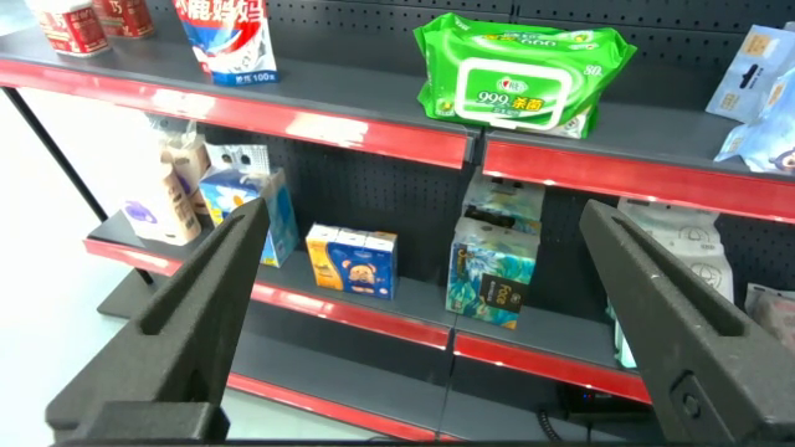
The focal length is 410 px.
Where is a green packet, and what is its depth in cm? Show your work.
Pixel: (519, 76)
Edge pixels: (428, 66), (607, 84)
Size in pixels = sqrt((607 - 428)^2 + (84 - 66)^2) = 180 px
Physical size ≈ 18.7 cm
Distance from the camera = focal length * physical size / size in pixels = 410 * 18.7 / 180 = 42.6 cm
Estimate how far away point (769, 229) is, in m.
0.743
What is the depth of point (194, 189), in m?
0.869
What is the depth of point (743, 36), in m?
0.568
